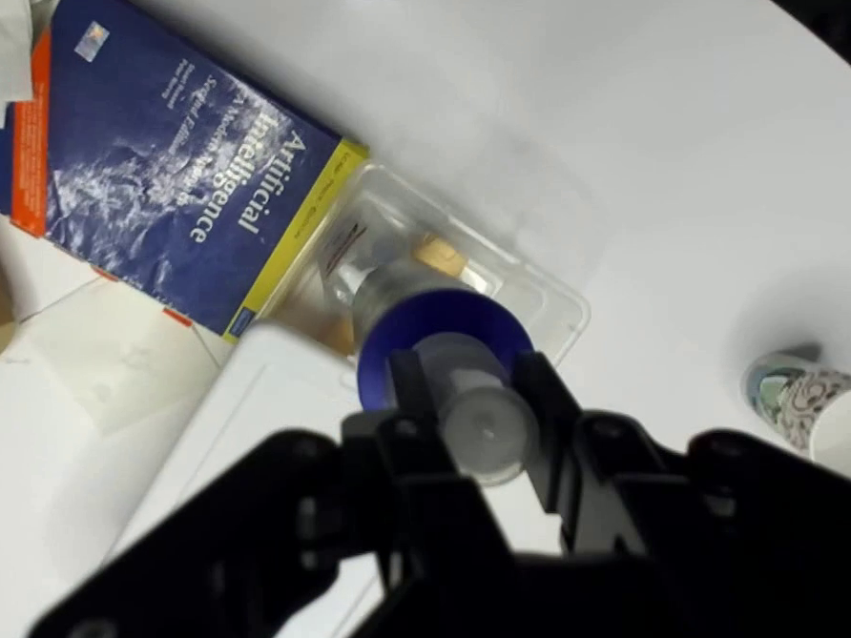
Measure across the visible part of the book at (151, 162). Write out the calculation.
Actual size ≈ 22.1 cm
Edge pixels: (33, 88), (298, 254)
Size in the image = sqrt((298 - 33)^2 + (254 - 88)^2) = 313 px
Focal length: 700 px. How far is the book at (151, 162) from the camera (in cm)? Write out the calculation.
Distance from the camera = focal length * actual size / size in the image = 700 * 22.1 / 313 = 49.4 cm
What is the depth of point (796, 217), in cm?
60.5
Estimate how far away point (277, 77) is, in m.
0.542
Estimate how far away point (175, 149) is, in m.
0.512
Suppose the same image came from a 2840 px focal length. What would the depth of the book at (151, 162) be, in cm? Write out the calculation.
Distance from the camera = focal length * actual size / size in the image = 2840 * 22.1 / 313 = 200.5 cm
